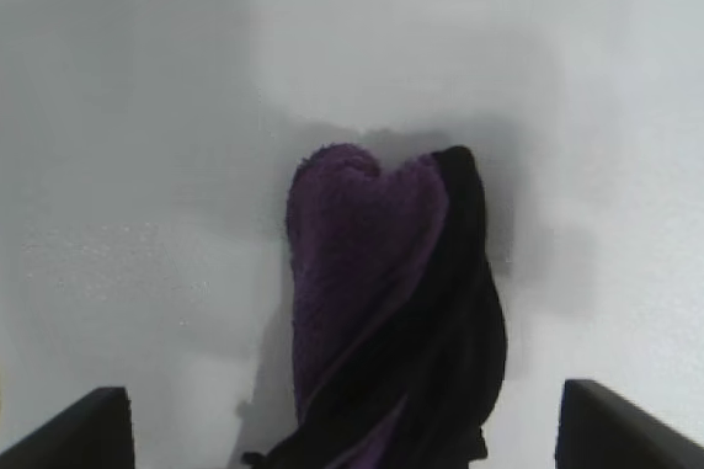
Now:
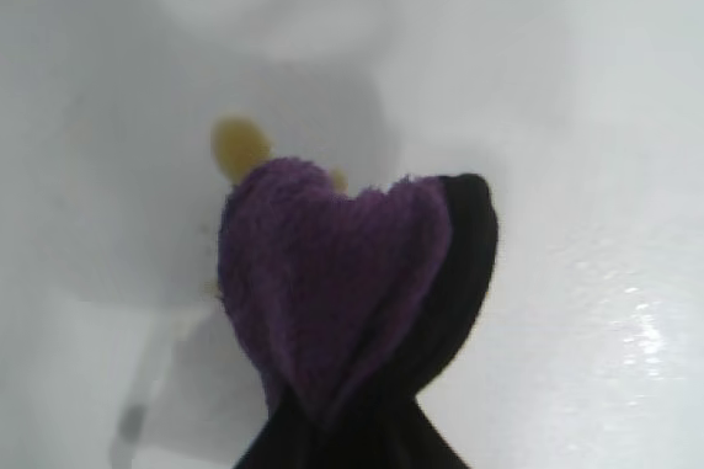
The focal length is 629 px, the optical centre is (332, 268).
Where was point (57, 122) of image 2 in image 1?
out of view
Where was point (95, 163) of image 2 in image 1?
out of view
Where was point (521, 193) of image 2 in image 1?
[44, 188]
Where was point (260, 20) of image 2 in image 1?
out of view
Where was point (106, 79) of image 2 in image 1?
out of view
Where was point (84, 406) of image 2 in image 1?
out of view
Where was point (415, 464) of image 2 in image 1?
on the gripper
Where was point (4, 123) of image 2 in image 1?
out of view
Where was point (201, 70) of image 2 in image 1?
out of view
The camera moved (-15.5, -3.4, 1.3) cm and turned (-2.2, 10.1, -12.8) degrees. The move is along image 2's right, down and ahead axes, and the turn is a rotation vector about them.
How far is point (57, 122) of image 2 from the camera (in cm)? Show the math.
Same point in image 1: out of view, so can't triangulate
Depth ≈ 16.4 cm
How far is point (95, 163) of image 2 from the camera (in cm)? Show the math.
Same point in image 1: out of view, so can't triangulate
Depth ≈ 16.5 cm
